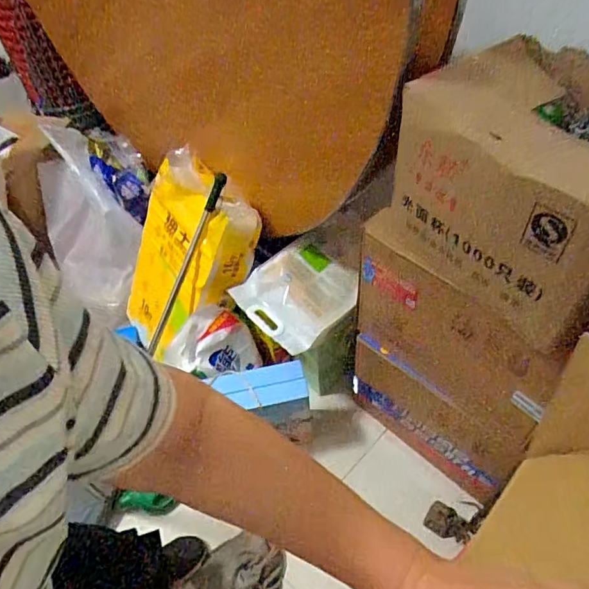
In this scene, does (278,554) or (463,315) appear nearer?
(463,315)

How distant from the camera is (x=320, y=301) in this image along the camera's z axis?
3.729 feet

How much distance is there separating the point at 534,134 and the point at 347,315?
0.541m

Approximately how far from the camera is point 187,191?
1.120 m

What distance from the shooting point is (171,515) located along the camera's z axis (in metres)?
1.143

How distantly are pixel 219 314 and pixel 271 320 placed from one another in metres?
0.143

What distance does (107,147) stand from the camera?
1431 mm

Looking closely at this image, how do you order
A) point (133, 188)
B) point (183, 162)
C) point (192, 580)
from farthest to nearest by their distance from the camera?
1. point (133, 188)
2. point (183, 162)
3. point (192, 580)

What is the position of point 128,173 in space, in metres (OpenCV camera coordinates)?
(-0.502, -0.367, 1.421)

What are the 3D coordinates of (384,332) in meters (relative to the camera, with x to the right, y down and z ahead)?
(0.197, 0.082, 1.025)

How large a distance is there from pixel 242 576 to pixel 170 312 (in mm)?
660

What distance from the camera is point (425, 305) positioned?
88.5 cm

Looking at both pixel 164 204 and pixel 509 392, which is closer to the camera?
pixel 509 392

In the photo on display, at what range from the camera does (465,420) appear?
3.303 feet

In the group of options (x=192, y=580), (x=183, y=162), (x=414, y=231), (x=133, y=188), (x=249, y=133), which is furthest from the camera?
(x=133, y=188)

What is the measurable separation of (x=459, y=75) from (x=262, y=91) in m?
0.292

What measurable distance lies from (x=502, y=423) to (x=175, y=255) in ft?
2.794

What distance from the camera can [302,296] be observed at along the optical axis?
114.0 centimetres

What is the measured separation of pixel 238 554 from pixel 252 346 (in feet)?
1.618

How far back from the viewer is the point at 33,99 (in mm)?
1711

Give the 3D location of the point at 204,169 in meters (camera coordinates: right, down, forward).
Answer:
(-0.226, -0.315, 1.182)

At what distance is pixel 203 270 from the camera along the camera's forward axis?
1.142m

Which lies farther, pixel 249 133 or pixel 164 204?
pixel 164 204
